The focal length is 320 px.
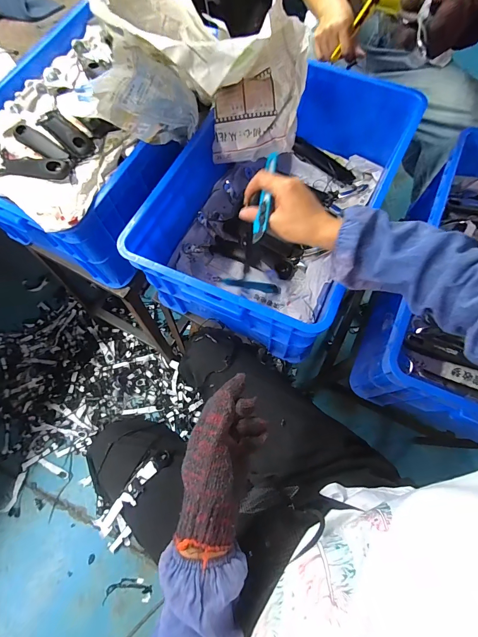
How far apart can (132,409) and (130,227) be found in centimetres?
77.7

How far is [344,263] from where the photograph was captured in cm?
37.9

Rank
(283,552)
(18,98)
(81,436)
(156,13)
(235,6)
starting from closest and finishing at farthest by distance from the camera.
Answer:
(283,552)
(156,13)
(18,98)
(81,436)
(235,6)

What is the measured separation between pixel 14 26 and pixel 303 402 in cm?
98.1

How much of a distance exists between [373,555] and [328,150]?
2.534ft

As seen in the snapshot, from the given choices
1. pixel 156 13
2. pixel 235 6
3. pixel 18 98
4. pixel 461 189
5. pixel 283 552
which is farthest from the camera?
pixel 235 6

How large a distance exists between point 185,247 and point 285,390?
350mm

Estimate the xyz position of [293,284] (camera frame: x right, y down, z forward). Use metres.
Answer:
(0.107, -0.067, 0.630)

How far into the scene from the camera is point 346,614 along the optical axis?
0.760 ft

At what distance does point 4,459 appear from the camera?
41.58 inches

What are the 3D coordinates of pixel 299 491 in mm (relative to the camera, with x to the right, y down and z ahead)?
(81, 234, 432)

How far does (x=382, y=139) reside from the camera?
0.671m

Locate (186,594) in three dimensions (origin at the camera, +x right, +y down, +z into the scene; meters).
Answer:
(-0.048, 0.253, 0.292)

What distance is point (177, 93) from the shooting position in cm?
48.6

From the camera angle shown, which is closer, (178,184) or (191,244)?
(178,184)

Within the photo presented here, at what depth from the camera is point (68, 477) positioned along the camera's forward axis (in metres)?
1.044

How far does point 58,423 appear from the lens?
108.3 cm

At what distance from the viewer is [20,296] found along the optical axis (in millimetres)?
1262

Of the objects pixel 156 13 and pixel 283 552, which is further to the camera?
pixel 156 13

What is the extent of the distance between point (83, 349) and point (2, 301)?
17.05 inches

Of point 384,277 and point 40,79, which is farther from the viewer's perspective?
point 40,79

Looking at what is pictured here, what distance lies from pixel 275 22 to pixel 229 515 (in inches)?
28.15

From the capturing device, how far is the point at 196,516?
1.028 ft
